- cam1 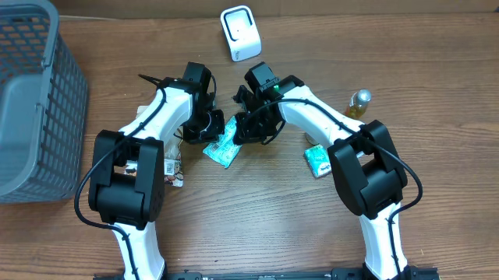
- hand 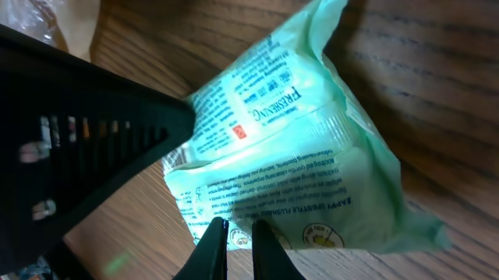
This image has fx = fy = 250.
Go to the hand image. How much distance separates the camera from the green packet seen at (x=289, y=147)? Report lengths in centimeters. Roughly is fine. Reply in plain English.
Seen from the camera, the green packet seen at (x=289, y=147) lies at a depth of 8 centimetres.
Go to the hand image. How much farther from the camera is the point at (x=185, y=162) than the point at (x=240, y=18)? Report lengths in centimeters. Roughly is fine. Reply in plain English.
The depth gap between the point at (x=240, y=18) and the farther point at (x=185, y=162) is 2 centimetres.
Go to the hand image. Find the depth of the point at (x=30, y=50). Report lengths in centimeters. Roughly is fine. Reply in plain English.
Along the camera's viewing axis, the point at (x=30, y=50) is 7 centimetres out.
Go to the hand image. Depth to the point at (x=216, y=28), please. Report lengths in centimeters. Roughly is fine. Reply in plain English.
The point at (x=216, y=28) sits 11 centimetres from the camera.
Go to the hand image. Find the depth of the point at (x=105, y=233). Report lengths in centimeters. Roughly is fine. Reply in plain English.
The point at (x=105, y=233) appears at a camera distance of 27 centimetres.
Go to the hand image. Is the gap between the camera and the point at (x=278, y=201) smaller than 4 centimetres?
No
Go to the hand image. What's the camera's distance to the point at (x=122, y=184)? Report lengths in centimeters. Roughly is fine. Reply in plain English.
The distance from the camera to the point at (x=122, y=184) comes out to 10 centimetres.
